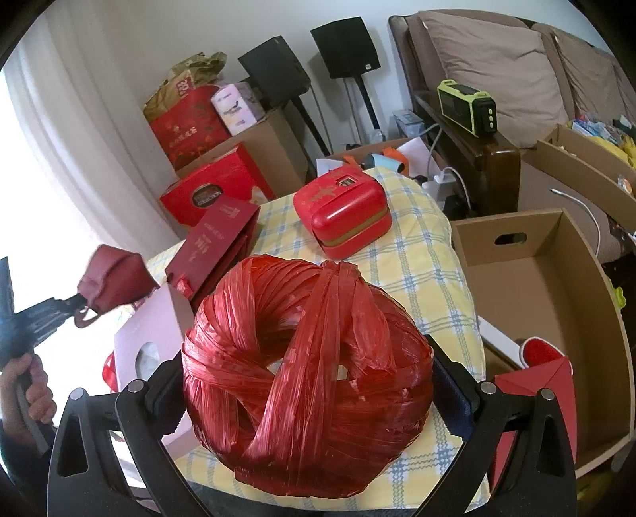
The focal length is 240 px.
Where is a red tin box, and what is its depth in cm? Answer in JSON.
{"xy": [344, 210], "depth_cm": 21.1}
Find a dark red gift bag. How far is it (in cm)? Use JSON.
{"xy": [217, 242], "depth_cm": 31.0}
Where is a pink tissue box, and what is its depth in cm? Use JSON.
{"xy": [151, 338], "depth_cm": 20.2}
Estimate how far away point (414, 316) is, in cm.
17.4
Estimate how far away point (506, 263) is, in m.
0.346
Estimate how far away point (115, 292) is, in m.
0.217
